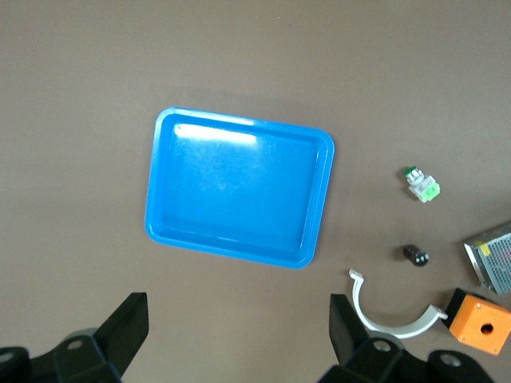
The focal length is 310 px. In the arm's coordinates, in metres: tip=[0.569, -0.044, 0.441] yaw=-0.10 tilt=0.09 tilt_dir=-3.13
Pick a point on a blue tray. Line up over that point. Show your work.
Blue tray: pixel (239, 186)
Where the gripper would land: (274, 204)
Error right in the picture ~ -0.067 m
Error up in the picture ~ 0.036 m
Picture right, in the arm's axes = (cos(yaw), sin(yaw)) = (cos(-0.10), sin(-0.10)) = (0.995, -0.100)
Picture up, in the arm's axes = (-sin(yaw), cos(yaw)) = (0.100, 0.995)
Move = error right * picture right + error up * picture up = -0.067 * (0.995, -0.100) + 0.036 * (0.100, 0.995) = (-0.063, 0.043) m
Goal = tip + move = (0.569, -0.044) + (-0.063, 0.043) = (0.506, -0.001) m
Length of the move = sqrt((-0.063)**2 + 0.043**2) = 0.076 m
Lined up to begin with (within 0.02 m)? 0.076 >= 0.02, so no
